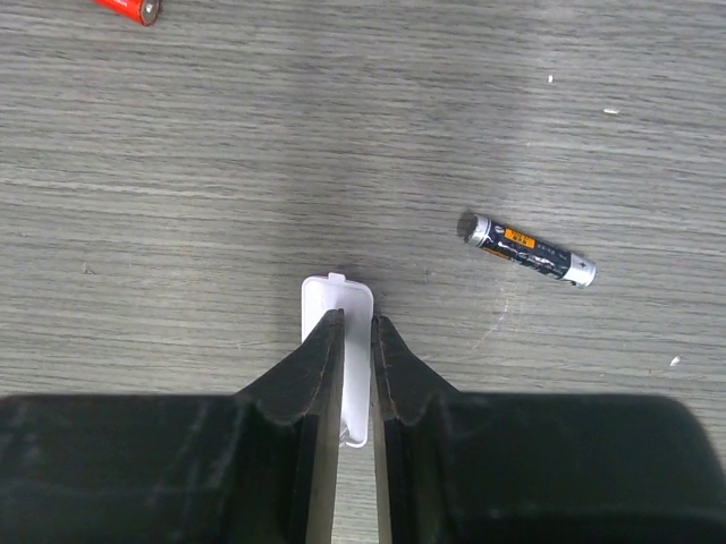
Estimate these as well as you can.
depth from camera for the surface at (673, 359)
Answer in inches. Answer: Approximately 6.1 in.
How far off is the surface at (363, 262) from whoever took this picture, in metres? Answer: Approximately 0.150 m.
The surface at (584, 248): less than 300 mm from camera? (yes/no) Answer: Yes.
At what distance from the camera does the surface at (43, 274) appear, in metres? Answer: Approximately 0.154 m.
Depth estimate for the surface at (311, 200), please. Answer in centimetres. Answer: Approximately 14.5 cm.
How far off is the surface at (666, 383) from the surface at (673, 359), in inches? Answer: Approximately 0.4 in.
